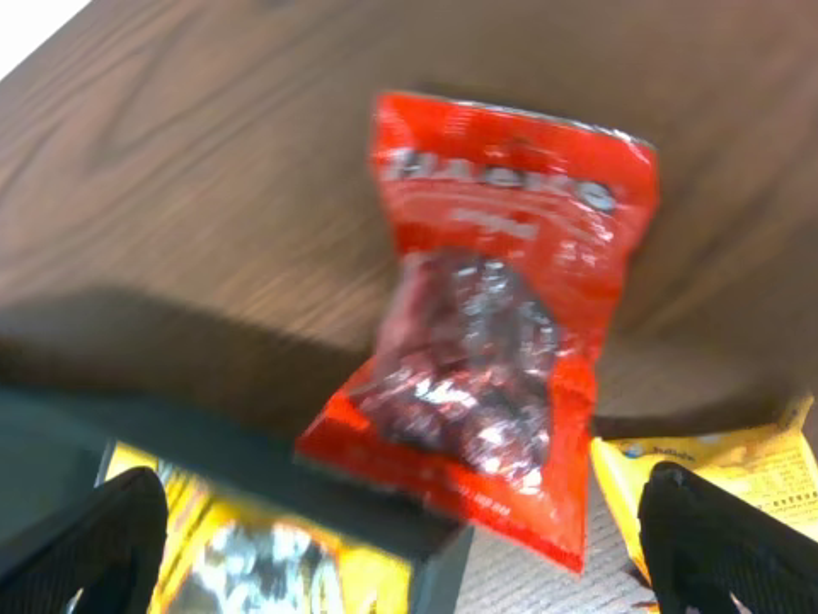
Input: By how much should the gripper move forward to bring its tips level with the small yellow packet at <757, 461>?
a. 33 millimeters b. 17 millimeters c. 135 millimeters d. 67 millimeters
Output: d. 67 millimeters
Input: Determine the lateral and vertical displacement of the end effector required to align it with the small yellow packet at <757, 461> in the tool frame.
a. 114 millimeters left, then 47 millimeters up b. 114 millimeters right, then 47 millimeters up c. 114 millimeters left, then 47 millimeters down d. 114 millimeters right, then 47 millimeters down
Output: d. 114 millimeters right, then 47 millimeters down
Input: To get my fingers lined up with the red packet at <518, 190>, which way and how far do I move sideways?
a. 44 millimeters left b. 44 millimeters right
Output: b. 44 millimeters right
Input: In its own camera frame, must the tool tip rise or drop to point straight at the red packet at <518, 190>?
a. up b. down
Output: a. up
